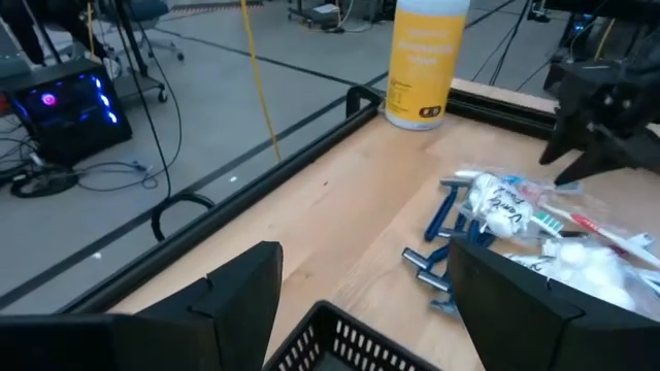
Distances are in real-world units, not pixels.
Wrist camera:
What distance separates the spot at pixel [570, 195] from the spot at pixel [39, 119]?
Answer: 96.1 inches
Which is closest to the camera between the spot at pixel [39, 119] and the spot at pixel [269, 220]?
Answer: The spot at pixel [269, 220]
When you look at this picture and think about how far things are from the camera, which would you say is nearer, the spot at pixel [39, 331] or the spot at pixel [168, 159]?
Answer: The spot at pixel [39, 331]
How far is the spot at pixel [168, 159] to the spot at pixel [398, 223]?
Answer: 78.0 inches
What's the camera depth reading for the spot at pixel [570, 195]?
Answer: 17.6 inches
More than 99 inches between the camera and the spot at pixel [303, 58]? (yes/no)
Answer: Yes
